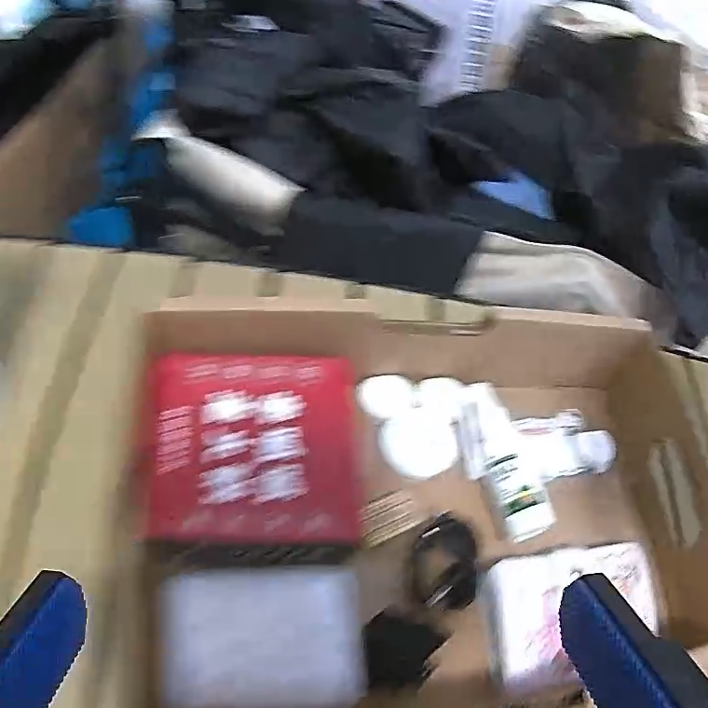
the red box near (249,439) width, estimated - 10.2 cm
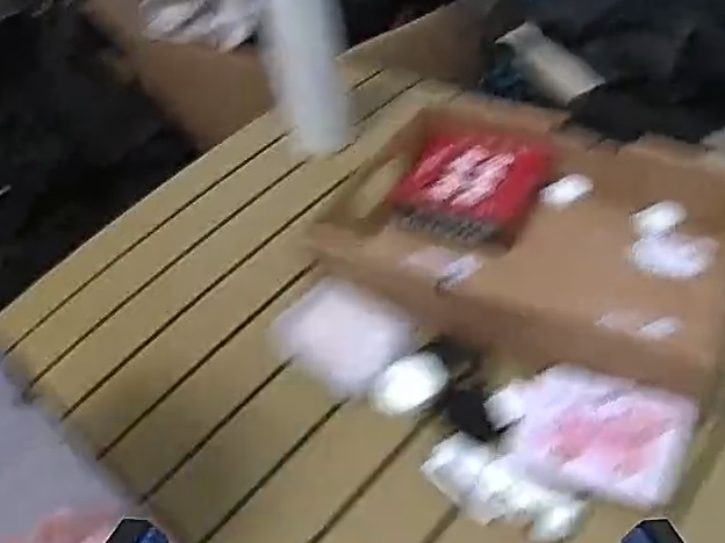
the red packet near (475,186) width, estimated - 11.5 cm
